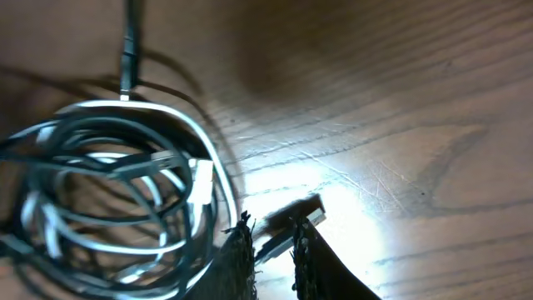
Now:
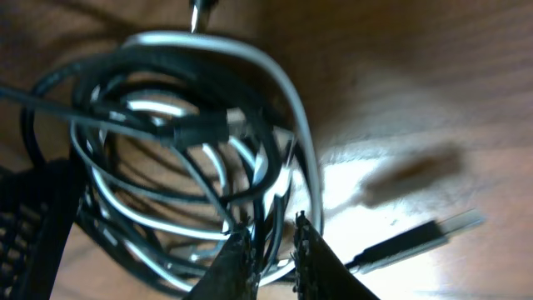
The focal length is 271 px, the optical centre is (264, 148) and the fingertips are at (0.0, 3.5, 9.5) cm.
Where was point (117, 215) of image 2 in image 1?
[67, 245]
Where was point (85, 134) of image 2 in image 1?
[46, 177]
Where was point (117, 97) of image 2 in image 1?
[72, 147]
